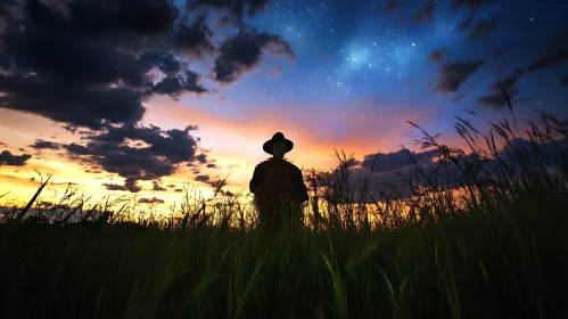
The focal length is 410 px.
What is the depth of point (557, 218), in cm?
154.4
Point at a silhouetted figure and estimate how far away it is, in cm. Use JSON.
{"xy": [278, 186], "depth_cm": 428.4}
